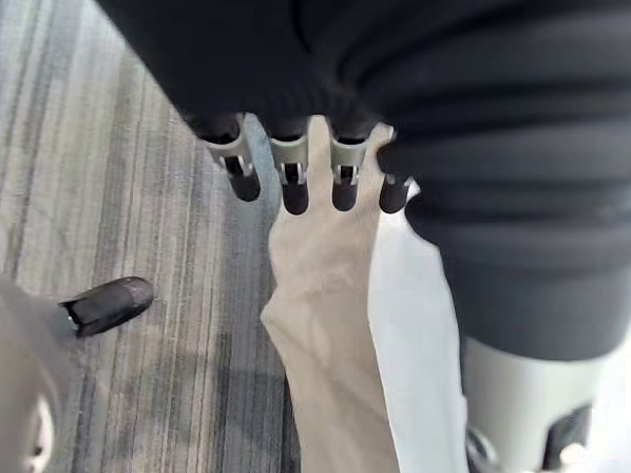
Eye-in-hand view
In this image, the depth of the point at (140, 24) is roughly 57 mm.
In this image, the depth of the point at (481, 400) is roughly 62 mm.
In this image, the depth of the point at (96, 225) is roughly 545 mm.
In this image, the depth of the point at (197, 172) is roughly 617 mm.
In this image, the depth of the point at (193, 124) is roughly 103 mm.
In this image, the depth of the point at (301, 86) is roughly 70 mm.
